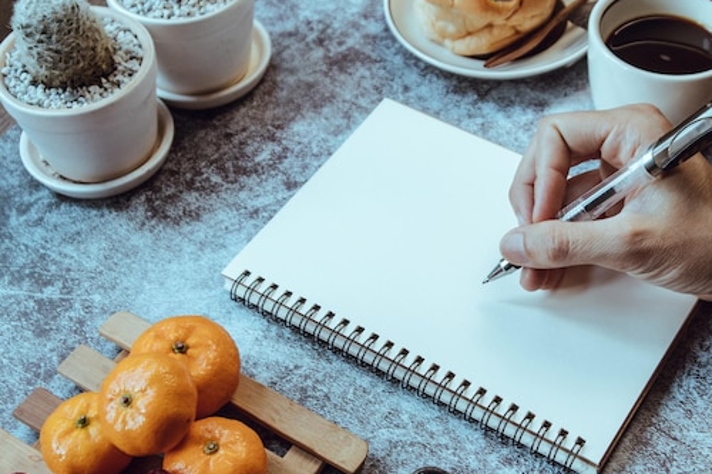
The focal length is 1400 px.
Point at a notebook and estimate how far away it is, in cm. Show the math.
Position in the image: (433, 296)
Edges: (292, 198), (638, 403)
Size in pixels = √((638 − 292)² + (403 − 198)²) = 402 px
Physical size ≈ 20.6 cm
Distance from the camera = focal length × physical size ÷ size in pixels = 1400 × 20.6 ÷ 402 = 71.7 cm
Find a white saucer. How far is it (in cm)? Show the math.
Position in the image: (100, 187)
Edges: (34, 178), (168, 150)
Size in pixels = √((168 − 34)² + (178 − 150)²) = 137 px
Physical size ≈ 7.5 cm
Distance from the camera = focal length × physical size ÷ size in pixels = 1400 × 7.5 ÷ 137 = 76.6 cm
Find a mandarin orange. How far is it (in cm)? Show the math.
Position in the image: (197, 356)
Edges: (160, 320), (234, 390)
Size in pixels = √((234 − 160)² + (390 − 320)²) = 102 px
Physical size ≈ 4.8 cm
Distance from the camera = focal length × physical size ÷ size in pixels = 1400 × 4.8 ÷ 102 = 65.9 cm
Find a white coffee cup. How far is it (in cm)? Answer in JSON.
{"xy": [691, 9], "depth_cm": 79.4}
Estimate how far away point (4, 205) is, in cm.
77.1
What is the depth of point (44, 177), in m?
0.77
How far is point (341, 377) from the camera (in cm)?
69.9
